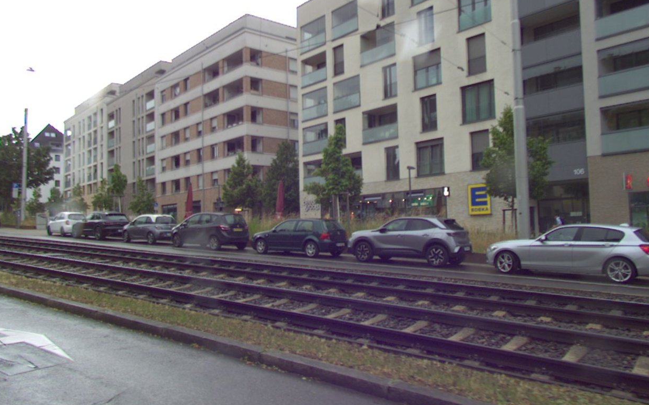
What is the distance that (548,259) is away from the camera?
1446cm

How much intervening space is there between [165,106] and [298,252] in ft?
168

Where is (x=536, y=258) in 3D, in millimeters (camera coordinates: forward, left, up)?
(14629, -5671, -1458)

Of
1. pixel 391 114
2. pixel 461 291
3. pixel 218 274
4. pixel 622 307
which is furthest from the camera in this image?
pixel 391 114

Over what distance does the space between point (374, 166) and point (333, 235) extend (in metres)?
19.9

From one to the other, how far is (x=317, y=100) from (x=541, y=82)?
1888 centimetres

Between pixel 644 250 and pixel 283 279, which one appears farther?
pixel 644 250

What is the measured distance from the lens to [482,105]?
107 feet

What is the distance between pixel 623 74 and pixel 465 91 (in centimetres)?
891

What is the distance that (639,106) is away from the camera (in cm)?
2735

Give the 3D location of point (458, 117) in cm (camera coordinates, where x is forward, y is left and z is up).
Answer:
(3340, -826, 513)

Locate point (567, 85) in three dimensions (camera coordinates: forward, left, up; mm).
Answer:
(28784, -12768, 5997)

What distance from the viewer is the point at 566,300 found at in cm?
947

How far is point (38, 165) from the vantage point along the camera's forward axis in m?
48.7

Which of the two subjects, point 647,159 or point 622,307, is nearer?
point 622,307

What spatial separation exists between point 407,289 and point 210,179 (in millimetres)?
47255

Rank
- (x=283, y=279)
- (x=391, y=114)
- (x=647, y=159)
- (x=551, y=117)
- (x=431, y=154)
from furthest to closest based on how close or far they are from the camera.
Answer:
1. (x=391, y=114)
2. (x=431, y=154)
3. (x=551, y=117)
4. (x=647, y=159)
5. (x=283, y=279)

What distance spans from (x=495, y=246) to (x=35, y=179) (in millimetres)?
45601

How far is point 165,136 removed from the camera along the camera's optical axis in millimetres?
64663

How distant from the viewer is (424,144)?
1398 inches

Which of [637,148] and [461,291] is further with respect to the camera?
[637,148]

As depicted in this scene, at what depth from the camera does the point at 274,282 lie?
457 inches

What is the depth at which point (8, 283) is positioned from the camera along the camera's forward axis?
9.28m
